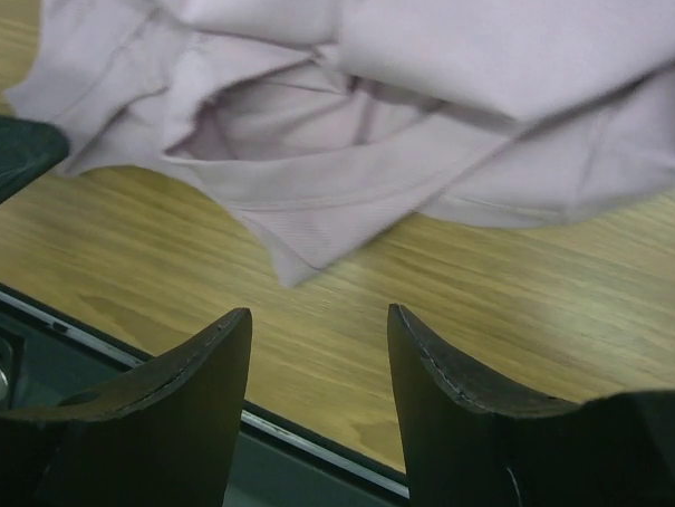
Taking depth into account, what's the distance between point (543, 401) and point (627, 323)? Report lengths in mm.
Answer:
~152 mm
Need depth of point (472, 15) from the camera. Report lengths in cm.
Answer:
~15 cm
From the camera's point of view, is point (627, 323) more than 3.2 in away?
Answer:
yes
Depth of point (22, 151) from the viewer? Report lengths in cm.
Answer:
~17 cm
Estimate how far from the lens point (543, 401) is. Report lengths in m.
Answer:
~0.07 m
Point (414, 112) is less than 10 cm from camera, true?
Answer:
no
